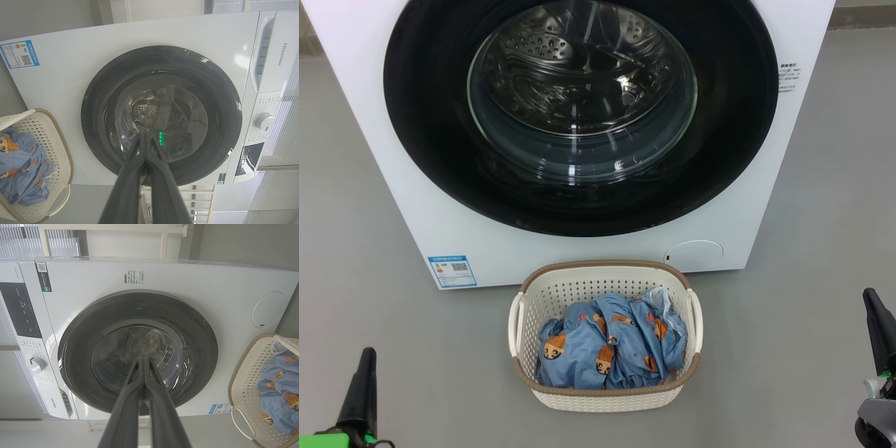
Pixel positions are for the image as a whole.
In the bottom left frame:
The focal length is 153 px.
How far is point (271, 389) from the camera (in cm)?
42.3
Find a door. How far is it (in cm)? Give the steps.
Position in the image: (196, 326)
Edges: (57, 358), (216, 343)
Apparent size = √((216 - 57)² + (358 - 343)²) = 160 px
True size ≈ 45.6 cm
Depth = focal length × true size / apparent size = 153 × 45.6 / 160 = 43.6 cm
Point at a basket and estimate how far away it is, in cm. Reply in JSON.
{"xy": [240, 386], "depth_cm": 53.2}
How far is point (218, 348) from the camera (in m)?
0.50
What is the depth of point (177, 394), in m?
0.56
